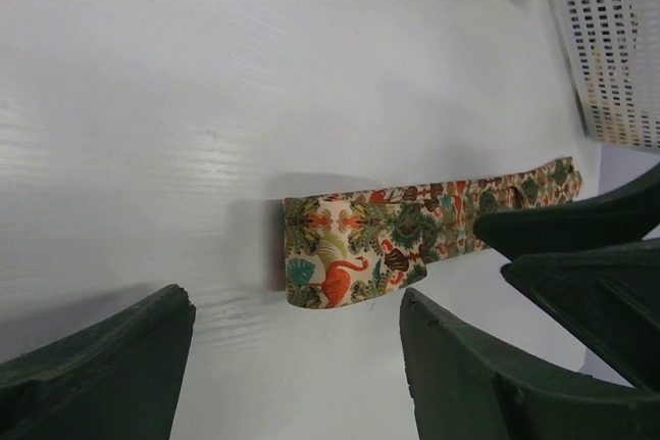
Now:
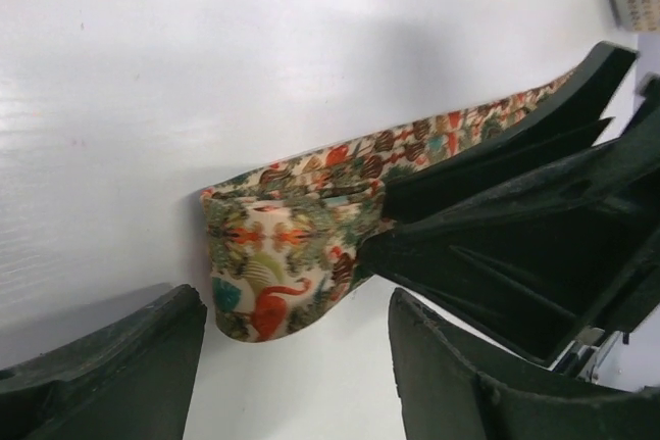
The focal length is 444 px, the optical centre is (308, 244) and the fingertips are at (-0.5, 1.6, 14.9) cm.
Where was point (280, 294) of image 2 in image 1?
[344, 267]
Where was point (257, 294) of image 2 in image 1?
[327, 267]
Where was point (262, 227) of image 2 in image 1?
[330, 213]
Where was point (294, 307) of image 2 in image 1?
[356, 280]
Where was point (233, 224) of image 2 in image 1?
[308, 212]
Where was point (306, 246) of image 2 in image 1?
[363, 230]
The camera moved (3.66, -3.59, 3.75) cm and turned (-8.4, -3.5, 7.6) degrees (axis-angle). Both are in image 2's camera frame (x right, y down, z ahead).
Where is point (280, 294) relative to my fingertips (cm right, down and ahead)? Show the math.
Same point in image 1: (344, 267)
Lens distortion: small
Without the rotation = (344, 267) rotated by (8.4, 3.5, -7.6) degrees = (370, 195)
Shift in y = 195 − 294 = -99 px
Pixels from centre = 195 − 244 = -49 px
Depth = (focal length × move down − pixels from centre × move ahead) ÷ shift = (444 × (-3.59) − (-49) × 3.75) ÷ (-99) = (-1593.96 − (-183.75)) ÷ (-99) = -1410.21 ÷ (-99) = 14.2 cm
Right of the camera = (x − centre x) × depth ÷ focal length = (280 − 308) × 14.2 ÷ 444 = -0.9 cm
Down from the camera = (y − centre y) × depth ÷ focal length = (294 − 244) × 14.2 ÷ 444 = 1.6 cm
Offset = (right, down, depth) − fingertips = (-0.9, 1.6, 14.2) − (-0.5, 1.6, 14.9) = (-0.4, 0.0, -0.7) cm
Between the fingers? yes
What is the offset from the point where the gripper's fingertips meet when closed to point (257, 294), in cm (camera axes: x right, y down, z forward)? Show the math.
Same point in image 1: (327, 267)
Lens distortion: small
Without the rotation = (327, 267) rotated by (8.4, 3.5, -7.6) degrees = (353, 197)
Shift in y = 197 − 294 = -97 px
Pixels from centre = 197 − 244 = -47 px
Depth = (focal length × move down − pixels from centre × move ahead) ÷ shift = (444 × (-3.59) − (-47) × 3.75) ÷ (-97) = (-1593.96 − (-176.25)) ÷ (-97) = -1417.71 ÷ (-97) = 14.6 cm
Right of the camera = (x − centre x) × depth ÷ focal length = (257 − 308) × 14.6 ÷ 444 = -1.7 cm
Down from the camera = (y − centre y) × depth ÷ focal length = (294 − 244) × 14.6 ÷ 444 = 1.6 cm
Offset = (right, down, depth) − fingertips = (-1.7, 1.6, 14.6) − (-0.5, 1.6, 14.9) = (-1.2, 0.0, -0.3) cm
Between the fingers? yes
